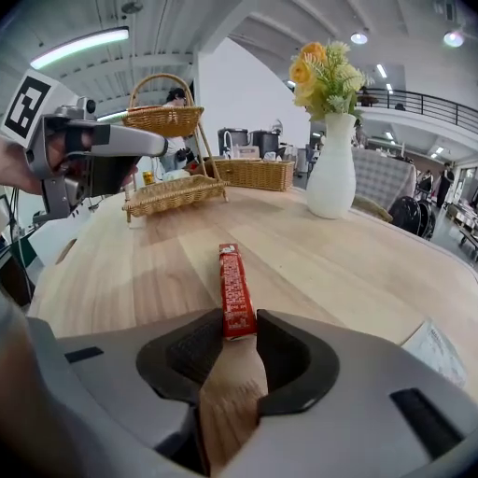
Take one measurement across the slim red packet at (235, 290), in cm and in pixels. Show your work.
Real size ≈ 2.3 cm
Endpoints: (221, 292), (248, 290)
Apparent size = √((248 - 221)² + (292 - 290)²) = 27 px
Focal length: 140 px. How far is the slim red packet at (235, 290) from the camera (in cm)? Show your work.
Depth = focal length · real size / apparent size = 140 · 2.3 / 27 = 11.9 cm
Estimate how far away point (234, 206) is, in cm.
33.2
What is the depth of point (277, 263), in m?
0.167
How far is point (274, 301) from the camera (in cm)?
12.5
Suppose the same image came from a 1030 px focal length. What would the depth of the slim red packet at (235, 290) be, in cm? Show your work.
Depth = focal length · real size / apparent size = 1030 · 2.3 / 27 = 87.7 cm
